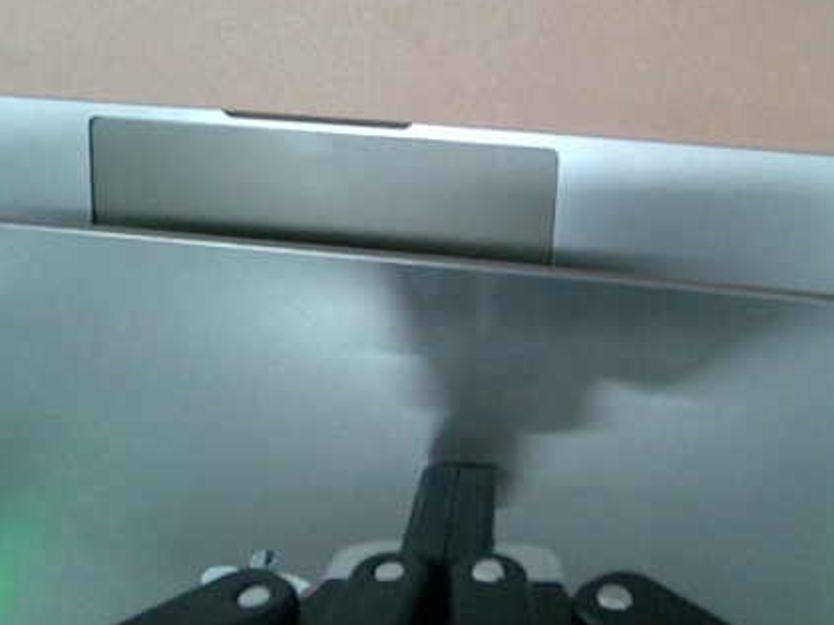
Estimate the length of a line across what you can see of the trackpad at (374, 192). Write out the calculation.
Physical span ≈ 13.4 cm
Endpoints: (93, 171), (553, 206)
Span in pixels = √((553 - 93)² + (206 - 171)²) = 461 px
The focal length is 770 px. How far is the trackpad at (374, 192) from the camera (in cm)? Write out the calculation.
Depth = focal length · physical span / span in pixels = 770 · 13.4 / 461 = 22.4 cm
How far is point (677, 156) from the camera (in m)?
0.21
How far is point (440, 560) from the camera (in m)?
0.12
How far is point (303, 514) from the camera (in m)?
0.17
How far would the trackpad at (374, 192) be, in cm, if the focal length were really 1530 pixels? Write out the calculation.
Depth = focal length · physical span / span in pixels = 1530 · 13.4 / 461 = 44.5 cm
